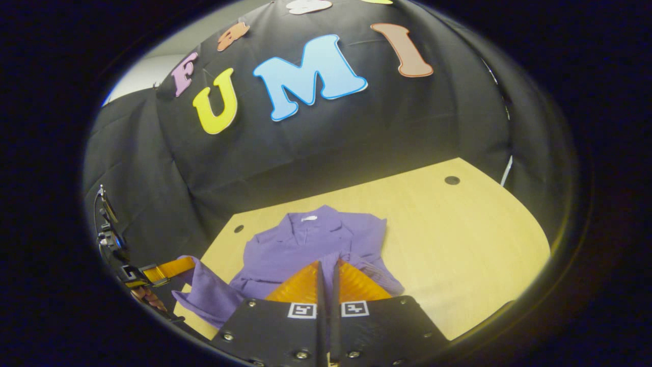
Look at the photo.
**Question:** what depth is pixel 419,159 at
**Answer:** 53 centimetres

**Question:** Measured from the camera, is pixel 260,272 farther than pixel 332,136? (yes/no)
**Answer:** No

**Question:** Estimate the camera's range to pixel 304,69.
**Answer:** 39 centimetres

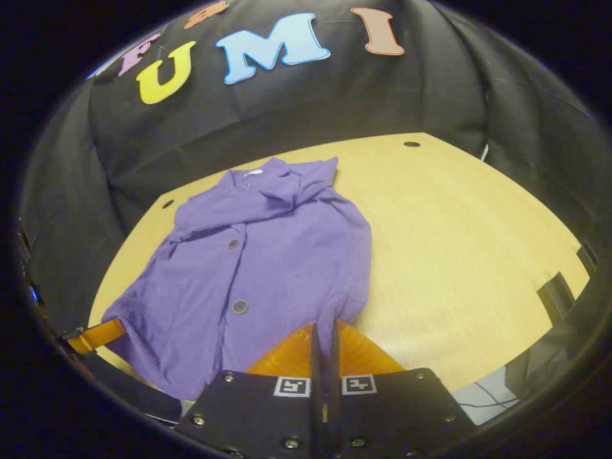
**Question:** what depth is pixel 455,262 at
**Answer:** 22 centimetres

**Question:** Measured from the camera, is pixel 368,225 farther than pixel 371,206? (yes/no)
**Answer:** No

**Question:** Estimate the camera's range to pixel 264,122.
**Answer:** 59 centimetres

